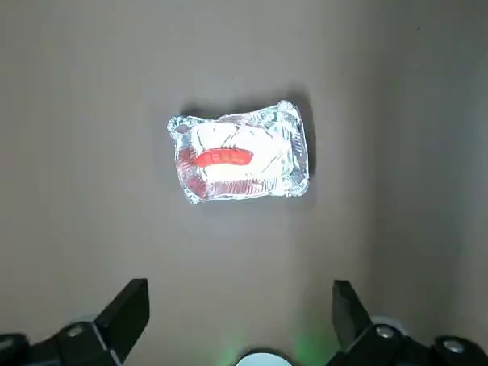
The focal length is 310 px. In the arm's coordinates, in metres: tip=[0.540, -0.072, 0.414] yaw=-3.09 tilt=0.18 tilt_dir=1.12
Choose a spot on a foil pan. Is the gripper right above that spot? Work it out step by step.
Foil pan: pixel (294, 185)
Where the gripper would land: (278, 148)
Offset right in the picture ≈ 0.029 m
Offset up in the picture ≈ -0.060 m
Picture right, in the arm's axes = (cos(yaw), sin(yaw)) = (cos(-3.09), sin(-3.09)) = (-0.999, -0.052)
Picture up, in the arm's axes = (-sin(yaw), cos(yaw)) = (0.052, -0.999)
Move = offset right * picture right + offset up * picture up = 0.029 * (-0.999, -0.052) + (-0.060) * (0.052, -0.999) = (-0.032, 0.058) m
Goal = tip + move = (0.540, -0.072) + (-0.032, 0.058) = (0.508, -0.014) m
Length of the move = sqrt((-0.032)^2 + 0.058^2) = 0.066 m
Lined up (within 0.02 m)? 0.066 >= 0.02, so no
